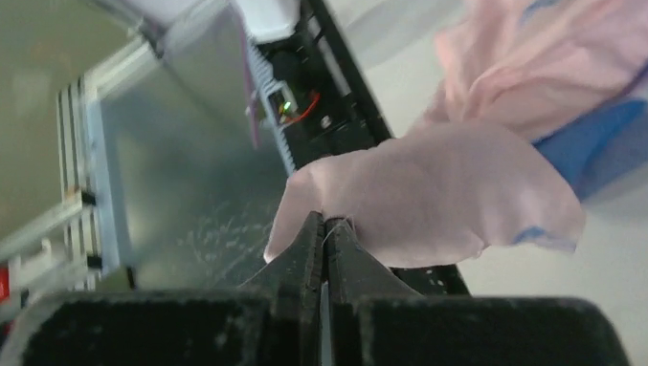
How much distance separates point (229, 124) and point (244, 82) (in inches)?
2.99

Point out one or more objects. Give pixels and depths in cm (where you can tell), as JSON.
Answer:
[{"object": "metal tray", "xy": [176, 180], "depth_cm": 69.3}, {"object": "pillowcase", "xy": [455, 189]}]

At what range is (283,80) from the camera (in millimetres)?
543

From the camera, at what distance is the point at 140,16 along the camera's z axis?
0.764m

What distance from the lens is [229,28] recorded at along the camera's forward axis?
0.732m

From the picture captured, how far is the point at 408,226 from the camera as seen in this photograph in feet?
0.507

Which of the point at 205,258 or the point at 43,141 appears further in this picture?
the point at 43,141

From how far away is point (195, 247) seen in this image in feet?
2.090

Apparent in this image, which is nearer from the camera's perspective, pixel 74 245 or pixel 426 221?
pixel 426 221

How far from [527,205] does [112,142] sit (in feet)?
2.644

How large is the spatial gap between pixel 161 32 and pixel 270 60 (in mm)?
424

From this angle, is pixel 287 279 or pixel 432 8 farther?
pixel 432 8

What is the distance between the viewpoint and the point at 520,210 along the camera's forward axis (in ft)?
0.556

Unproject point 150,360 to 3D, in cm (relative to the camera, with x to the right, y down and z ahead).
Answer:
(-1.3, 1.3, 3.1)

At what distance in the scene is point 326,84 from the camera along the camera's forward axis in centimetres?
59.8

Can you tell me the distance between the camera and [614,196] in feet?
1.358

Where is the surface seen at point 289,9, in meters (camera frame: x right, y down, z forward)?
(-0.038, -0.194, 0.452)

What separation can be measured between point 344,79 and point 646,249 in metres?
0.412
